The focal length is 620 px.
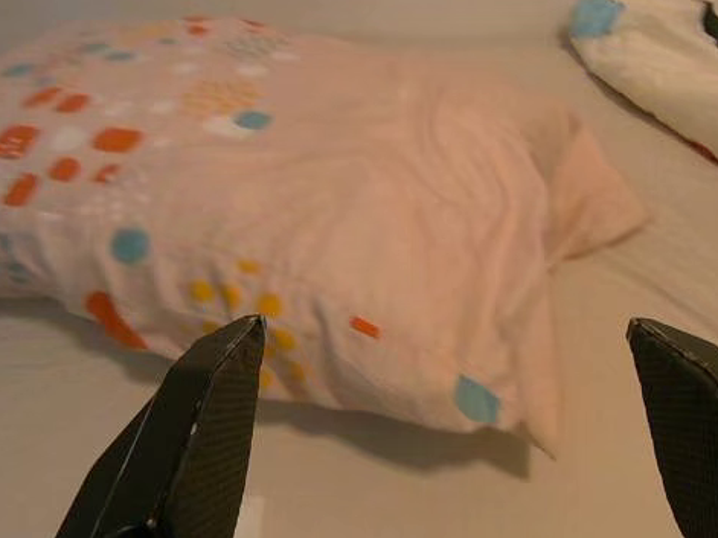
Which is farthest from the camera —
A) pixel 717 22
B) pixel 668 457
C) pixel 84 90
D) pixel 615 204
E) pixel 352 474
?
pixel 717 22

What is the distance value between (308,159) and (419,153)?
77 mm

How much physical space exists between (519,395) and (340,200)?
0.16m

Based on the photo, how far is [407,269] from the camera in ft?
1.22

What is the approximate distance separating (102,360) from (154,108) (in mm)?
198

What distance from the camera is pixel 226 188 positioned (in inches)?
15.74

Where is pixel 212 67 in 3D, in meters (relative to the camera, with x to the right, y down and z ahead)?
(-0.117, -0.161, 0.503)

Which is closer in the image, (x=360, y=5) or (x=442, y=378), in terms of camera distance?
(x=442, y=378)

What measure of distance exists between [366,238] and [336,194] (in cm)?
3.8

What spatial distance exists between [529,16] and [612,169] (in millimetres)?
453

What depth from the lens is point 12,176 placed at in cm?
46.0

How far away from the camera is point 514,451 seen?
0.42 metres

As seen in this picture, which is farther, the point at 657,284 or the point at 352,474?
the point at 657,284

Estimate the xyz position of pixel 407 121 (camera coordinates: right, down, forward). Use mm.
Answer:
(36, -107, 448)

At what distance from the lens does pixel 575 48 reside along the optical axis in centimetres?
89.2

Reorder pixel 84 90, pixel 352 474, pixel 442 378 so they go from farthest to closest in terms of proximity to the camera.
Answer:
1. pixel 84 90
2. pixel 352 474
3. pixel 442 378

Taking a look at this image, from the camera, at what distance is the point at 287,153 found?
0.42 metres

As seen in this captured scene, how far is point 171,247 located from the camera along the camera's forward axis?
390 mm

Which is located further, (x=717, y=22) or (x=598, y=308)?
(x=717, y=22)

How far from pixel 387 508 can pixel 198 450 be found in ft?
1.15

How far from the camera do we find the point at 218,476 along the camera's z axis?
0.08 metres

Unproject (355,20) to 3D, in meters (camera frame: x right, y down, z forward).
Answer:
(-0.004, -0.370, 0.921)

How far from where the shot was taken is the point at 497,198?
42.2cm
